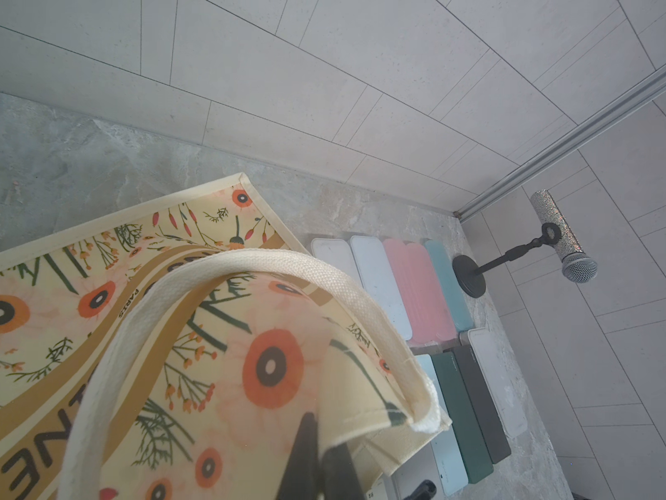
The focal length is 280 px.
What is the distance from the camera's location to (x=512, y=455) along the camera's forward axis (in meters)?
0.562

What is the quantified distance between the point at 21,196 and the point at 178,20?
0.270 m

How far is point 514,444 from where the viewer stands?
0.580m

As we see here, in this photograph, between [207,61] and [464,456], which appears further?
[464,456]

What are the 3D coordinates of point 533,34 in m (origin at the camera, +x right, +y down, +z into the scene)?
(0.325, -0.327, 0.486)

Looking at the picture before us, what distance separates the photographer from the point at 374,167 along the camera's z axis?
656mm

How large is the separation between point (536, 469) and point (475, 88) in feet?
2.391

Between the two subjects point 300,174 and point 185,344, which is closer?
point 185,344

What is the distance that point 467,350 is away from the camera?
59.8 cm

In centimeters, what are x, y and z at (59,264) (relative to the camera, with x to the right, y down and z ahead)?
(-30.8, 1.5, 29.7)

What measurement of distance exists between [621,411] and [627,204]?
0.427 meters

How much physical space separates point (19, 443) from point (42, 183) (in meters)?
0.269

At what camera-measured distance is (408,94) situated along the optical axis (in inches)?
20.54

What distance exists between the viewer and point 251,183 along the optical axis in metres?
0.472

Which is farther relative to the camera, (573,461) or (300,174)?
(573,461)

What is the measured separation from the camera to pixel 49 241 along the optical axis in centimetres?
29.6

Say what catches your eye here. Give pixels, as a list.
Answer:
- rope handle [277, 263]

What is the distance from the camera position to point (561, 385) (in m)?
0.711
